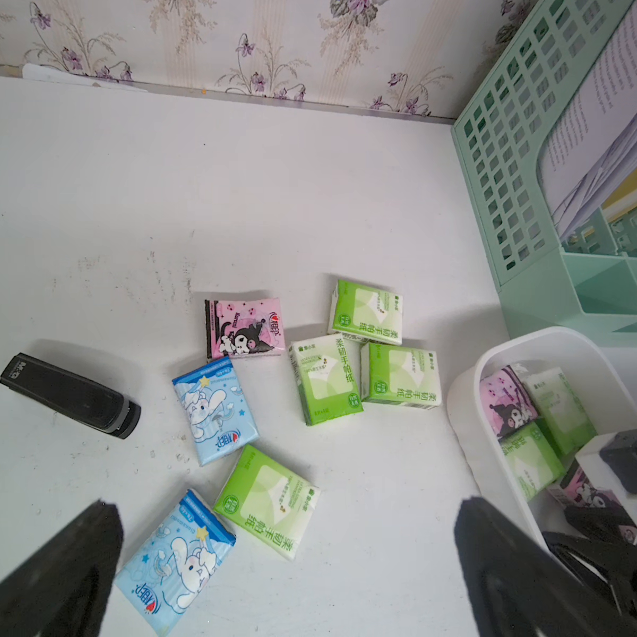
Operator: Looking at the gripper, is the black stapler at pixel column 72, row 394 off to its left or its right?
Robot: Left.
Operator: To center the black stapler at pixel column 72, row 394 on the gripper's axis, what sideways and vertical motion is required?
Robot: 16.9 cm left, 8.9 cm down.
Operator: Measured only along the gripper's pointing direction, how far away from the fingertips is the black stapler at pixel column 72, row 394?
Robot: 15.8 cm.
